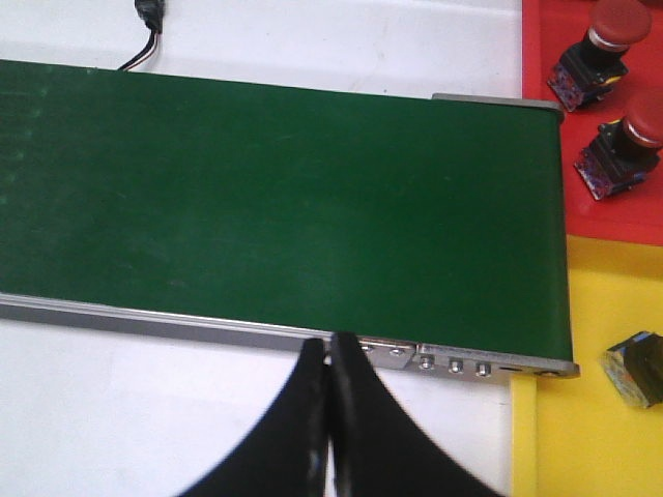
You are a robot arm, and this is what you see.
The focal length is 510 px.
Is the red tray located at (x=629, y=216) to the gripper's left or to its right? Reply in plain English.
The red tray located at (x=629, y=216) is positioned to the gripper's right.

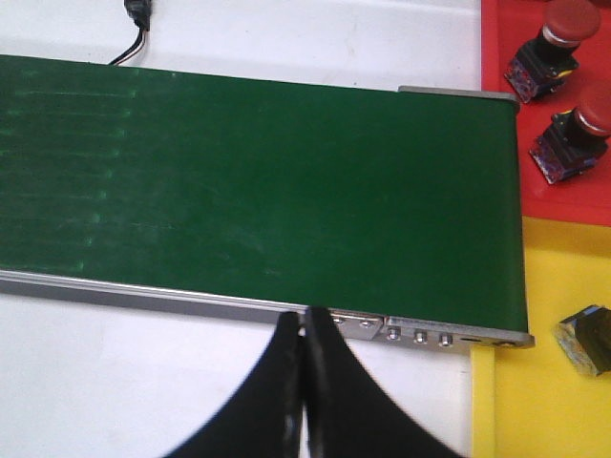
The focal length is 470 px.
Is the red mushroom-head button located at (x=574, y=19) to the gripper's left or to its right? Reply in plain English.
The red mushroom-head button located at (x=574, y=19) is positioned to the gripper's right.

